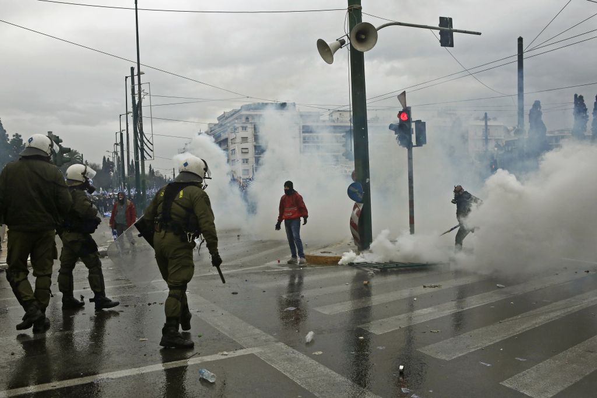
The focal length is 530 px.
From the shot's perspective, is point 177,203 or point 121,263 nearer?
point 177,203

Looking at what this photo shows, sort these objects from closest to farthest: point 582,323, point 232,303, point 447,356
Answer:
point 447,356 < point 582,323 < point 232,303

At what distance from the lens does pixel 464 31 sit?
11.8m

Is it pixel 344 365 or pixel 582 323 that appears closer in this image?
pixel 344 365

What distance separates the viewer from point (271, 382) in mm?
4051

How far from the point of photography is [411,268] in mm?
9797

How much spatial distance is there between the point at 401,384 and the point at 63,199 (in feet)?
13.1

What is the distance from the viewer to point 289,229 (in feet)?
36.7

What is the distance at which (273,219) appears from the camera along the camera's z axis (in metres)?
18.5

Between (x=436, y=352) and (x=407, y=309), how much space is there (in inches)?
65.8

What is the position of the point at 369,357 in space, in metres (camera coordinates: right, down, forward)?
(0.62, 1.39, 4.64)

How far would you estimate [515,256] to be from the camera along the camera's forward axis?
9.51 metres

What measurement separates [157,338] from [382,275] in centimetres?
473

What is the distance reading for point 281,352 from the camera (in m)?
4.79

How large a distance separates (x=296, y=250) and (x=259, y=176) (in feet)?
28.8

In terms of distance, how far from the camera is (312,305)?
673 cm

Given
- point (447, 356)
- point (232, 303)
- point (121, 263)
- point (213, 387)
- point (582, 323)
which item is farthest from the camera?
point (121, 263)

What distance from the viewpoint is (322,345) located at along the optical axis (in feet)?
16.4

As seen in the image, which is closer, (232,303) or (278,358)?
(278,358)

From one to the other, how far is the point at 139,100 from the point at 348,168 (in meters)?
13.2

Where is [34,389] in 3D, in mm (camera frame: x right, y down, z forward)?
(-1943, 1404, 3904)

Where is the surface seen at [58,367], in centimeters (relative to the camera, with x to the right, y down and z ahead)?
(-198, 140, 438)

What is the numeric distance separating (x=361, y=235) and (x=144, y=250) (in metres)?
4.71
